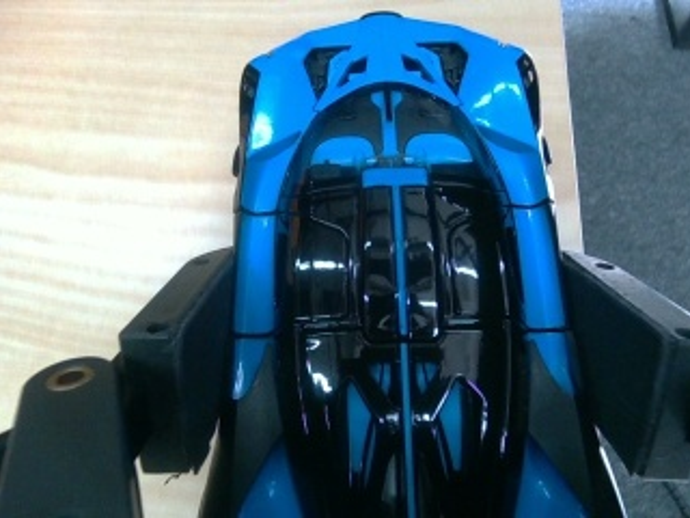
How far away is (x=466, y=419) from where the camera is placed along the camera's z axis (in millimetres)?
74

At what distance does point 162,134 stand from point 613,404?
0.559ft

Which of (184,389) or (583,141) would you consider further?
(583,141)

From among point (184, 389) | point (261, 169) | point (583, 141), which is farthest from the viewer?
point (583, 141)

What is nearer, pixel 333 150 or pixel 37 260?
pixel 333 150

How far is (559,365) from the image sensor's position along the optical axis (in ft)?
0.248

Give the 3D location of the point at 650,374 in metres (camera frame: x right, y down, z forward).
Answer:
(0.043, 0.016, 0.065)

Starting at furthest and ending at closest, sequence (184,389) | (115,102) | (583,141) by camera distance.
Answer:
1. (583,141)
2. (115,102)
3. (184,389)

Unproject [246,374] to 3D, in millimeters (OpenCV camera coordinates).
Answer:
(-16, 19, 77)

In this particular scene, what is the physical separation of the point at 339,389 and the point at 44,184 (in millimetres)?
154

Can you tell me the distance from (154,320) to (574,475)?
6.5cm

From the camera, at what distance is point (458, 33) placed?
9.7 cm

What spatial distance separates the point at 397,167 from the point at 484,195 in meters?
0.017

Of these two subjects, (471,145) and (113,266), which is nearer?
(471,145)

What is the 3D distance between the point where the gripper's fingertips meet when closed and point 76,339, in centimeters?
10.2

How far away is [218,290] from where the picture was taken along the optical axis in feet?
0.256

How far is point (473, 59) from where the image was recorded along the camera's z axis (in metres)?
0.094

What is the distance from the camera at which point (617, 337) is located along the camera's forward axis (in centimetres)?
7.1

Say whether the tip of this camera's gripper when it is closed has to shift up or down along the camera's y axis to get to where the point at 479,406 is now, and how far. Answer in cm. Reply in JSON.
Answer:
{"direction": "down", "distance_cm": 1.7}

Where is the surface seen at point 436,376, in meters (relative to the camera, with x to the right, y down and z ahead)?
(0.015, 0.019, 0.076)

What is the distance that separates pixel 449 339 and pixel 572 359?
0.068ft

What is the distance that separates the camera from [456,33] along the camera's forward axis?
0.097 metres

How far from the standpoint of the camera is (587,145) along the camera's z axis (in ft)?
3.036

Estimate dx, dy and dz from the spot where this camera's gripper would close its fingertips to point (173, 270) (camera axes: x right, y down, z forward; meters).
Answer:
(-0.066, -0.002, 0.043)

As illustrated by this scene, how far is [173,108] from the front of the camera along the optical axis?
0.185m

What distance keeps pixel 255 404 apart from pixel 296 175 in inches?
1.61

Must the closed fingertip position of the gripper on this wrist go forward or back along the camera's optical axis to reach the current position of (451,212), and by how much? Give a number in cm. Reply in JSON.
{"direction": "back", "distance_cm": 2.9}
